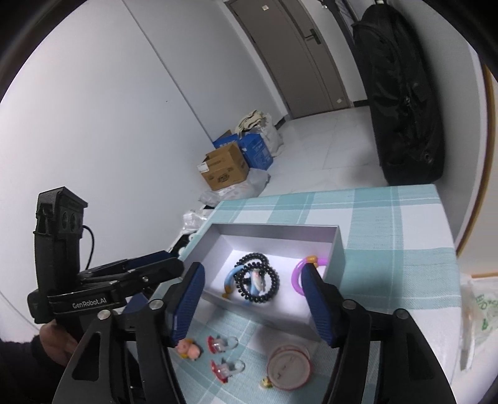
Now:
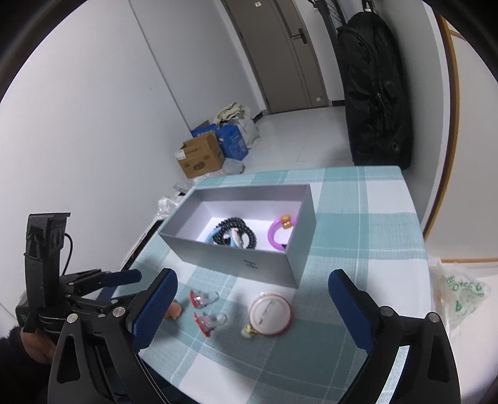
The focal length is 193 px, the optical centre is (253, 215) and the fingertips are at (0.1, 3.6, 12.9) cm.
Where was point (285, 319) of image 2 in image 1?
[304, 375]
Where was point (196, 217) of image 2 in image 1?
[216, 250]
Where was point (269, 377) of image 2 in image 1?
out of view
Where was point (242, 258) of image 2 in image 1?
[263, 309]
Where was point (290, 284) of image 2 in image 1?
[312, 337]
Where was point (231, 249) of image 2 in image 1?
[251, 296]
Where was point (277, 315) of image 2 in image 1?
[295, 371]
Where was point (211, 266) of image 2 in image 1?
[231, 309]
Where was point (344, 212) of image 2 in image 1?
[377, 248]
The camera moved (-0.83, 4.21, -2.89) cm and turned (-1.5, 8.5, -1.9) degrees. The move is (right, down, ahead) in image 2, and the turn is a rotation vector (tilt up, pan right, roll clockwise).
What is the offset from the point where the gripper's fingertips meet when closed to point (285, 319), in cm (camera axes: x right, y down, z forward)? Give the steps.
Match in image 1: (304, 375)
Lens distortion: too large to triangulate
Depth ≈ 15.6 cm
Right of the camera ≈ 2.9 cm
Down from the camera ≈ 9.4 cm
Offset = (right, down, depth) - fingertips = (2.9, 9.4, 15.6) - (0.1, 3.6, 12.9) = (2.8, 5.8, 2.7) cm
Between the fingers? no
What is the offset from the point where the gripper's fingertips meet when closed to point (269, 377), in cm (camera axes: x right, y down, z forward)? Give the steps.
Match in image 1: out of view, so can't triangulate
Depth ≈ 12.4 cm
Right of the camera ≈ 1.4 cm
Down from the camera ≈ 14.2 cm
Offset = (right, down, depth) - fingertips = (1.4, 14.2, 12.4) - (0.1, 3.6, 12.9) = (1.3, 10.6, -0.5) cm
Between the fingers? no
